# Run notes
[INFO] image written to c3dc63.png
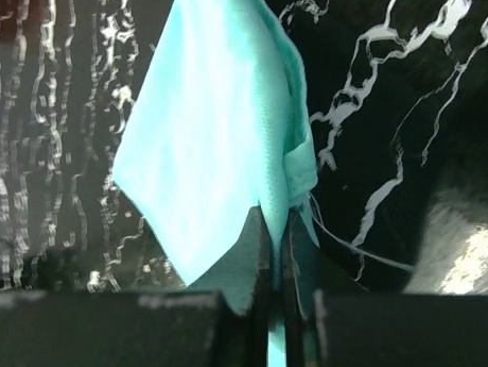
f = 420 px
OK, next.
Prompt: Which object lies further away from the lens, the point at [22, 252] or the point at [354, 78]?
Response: point at [22, 252]

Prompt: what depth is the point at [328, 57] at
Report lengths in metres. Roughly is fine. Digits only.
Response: 0.22

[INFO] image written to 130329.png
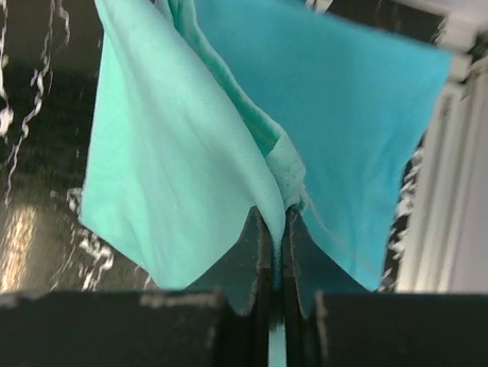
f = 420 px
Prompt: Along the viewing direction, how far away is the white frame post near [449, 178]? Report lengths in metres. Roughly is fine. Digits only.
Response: 0.37

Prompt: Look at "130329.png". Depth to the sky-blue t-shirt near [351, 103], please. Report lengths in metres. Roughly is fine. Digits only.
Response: 0.33

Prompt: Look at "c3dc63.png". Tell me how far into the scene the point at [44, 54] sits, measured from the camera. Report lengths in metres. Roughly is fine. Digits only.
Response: 0.42

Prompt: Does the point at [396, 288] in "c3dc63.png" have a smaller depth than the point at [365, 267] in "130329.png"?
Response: yes

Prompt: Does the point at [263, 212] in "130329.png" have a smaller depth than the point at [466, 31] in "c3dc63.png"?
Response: yes

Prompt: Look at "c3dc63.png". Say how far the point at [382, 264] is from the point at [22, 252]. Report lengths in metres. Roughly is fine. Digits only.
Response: 0.47

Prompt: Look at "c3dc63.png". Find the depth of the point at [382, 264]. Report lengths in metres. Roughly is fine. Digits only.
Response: 0.22

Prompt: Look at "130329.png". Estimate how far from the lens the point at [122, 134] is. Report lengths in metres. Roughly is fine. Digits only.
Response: 0.26

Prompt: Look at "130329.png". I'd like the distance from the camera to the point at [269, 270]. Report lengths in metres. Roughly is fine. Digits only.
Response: 0.09

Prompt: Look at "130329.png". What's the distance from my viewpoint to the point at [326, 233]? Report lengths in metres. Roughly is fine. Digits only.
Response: 0.33

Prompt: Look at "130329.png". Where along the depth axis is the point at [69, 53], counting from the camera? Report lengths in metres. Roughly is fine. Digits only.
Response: 0.35

